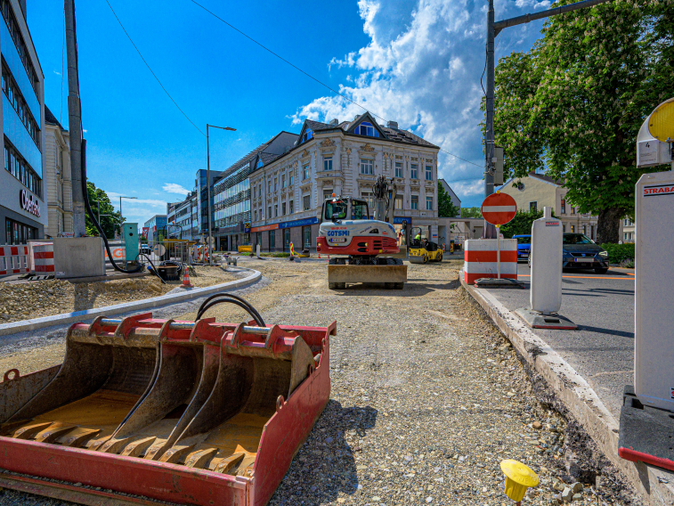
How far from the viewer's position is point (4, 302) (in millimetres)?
6291

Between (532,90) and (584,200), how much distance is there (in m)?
5.94

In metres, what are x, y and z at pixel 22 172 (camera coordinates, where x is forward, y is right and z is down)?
(19.75, -17.85, -4.58)

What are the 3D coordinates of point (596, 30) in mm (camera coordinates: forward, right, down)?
(13830, 9880, -8492)

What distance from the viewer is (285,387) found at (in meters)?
2.58

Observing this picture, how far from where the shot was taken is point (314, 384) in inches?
97.6

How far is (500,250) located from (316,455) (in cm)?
773

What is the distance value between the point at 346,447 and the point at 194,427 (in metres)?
0.96

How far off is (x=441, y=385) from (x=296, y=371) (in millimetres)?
1673

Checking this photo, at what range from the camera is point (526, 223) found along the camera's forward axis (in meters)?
44.4

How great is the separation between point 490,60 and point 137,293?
1078 centimetres

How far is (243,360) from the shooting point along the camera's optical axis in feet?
8.63

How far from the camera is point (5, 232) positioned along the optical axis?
14.3 m

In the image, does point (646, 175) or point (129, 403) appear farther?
point (129, 403)

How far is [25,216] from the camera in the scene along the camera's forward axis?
18.3 metres

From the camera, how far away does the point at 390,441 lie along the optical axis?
2.36 metres

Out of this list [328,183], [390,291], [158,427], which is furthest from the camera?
[328,183]

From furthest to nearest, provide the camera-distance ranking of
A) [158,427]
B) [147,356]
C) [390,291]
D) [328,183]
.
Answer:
1. [328,183]
2. [390,291]
3. [147,356]
4. [158,427]

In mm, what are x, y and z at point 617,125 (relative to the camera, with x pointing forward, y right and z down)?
(14465, 11170, -5104)

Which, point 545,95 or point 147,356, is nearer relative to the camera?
point 147,356

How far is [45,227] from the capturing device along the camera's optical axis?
28.1 meters

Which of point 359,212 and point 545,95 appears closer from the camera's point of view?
point 359,212

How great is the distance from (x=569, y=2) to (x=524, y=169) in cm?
739
